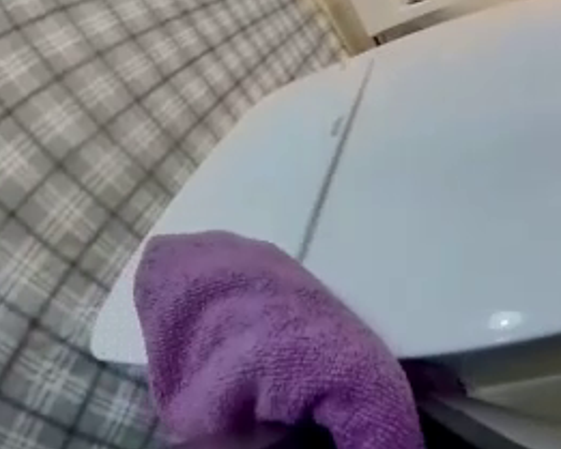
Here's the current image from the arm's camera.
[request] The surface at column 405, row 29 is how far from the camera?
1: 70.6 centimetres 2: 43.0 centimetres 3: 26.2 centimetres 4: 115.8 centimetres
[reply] 4
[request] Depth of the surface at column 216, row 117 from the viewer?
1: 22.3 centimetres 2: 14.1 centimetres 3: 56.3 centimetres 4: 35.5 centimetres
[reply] 3
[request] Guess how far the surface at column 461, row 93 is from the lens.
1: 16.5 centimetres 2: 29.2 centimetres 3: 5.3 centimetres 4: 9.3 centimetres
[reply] 1
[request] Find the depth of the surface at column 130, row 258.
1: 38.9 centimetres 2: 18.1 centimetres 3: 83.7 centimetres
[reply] 1
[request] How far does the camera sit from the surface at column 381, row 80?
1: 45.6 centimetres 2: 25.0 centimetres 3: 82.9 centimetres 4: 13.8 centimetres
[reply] 2
